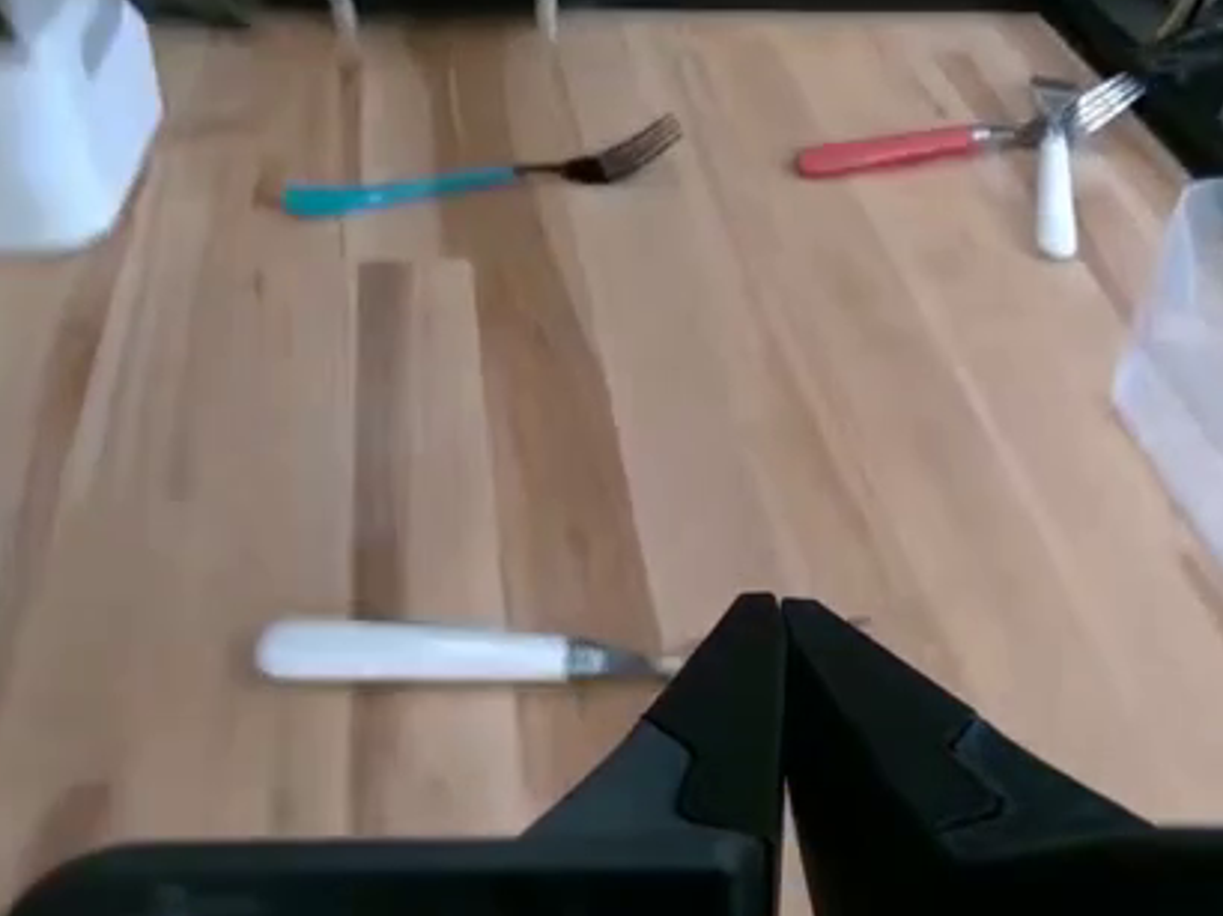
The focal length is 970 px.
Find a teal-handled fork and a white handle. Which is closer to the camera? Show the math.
Teal-handled fork: at (311, 201), depth ≈ 40.4 cm
White handle: at (332, 648), depth ≈ 26.5 cm
Compare the depths: 26.5 < 40.4
Closer: white handle
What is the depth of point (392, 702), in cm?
26.4
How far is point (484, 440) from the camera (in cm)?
33.1
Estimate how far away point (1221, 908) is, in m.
0.04
